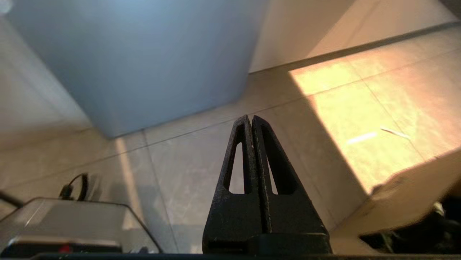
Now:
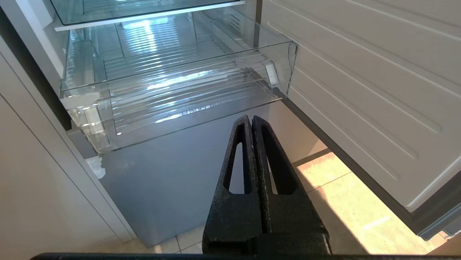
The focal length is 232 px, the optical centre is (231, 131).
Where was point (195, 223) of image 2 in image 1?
[166, 117]
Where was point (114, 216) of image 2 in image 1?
[58, 96]
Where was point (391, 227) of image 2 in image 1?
[375, 143]
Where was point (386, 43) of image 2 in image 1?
out of view
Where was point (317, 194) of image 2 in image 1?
[306, 103]
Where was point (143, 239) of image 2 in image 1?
[102, 130]
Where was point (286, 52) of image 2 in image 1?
out of view
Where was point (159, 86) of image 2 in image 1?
out of view
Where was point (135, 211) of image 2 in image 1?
[83, 89]
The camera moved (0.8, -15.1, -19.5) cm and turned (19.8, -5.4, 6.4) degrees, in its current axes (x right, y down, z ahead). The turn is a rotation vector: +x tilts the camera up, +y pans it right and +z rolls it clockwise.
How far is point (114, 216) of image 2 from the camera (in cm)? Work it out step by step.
Same point in image 1: (58, 96)
Lens distortion: small
Without the rotation = (58, 96) rotated by (-19.8, 5.4, -6.4) degrees = (88, 194)
Disparity in x = 88 - 114 = -26 px
Pixels from centre = 88 - 231 = -143 px
Depth = (focal length * move right - pixels from centre * move ahead) / disparity = (232 * 0.8 - (-143) * (-19.5)) / (-26) = (185.6 - 2788.5) / (-26) = -2602.9 / (-26) = 100.1 cm
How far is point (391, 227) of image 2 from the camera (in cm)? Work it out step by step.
Same point in image 1: (375, 143)
Lens distortion: small
Without the rotation = (375, 143) rotated by (-19.8, 5.4, -6.4) degrees = (425, 211)
Disparity in x = 425 - 391 = 34 px
Pixels from centre = 425 - 231 = 194 px
Depth = (focal length * move right - pixels from centre * move ahead) / disparity = (232 * 0.8 - 194 * (-19.5)) / 34 = (185.6 - (-3783)) / 34 = 3968.6 / 34 = 116.7 cm
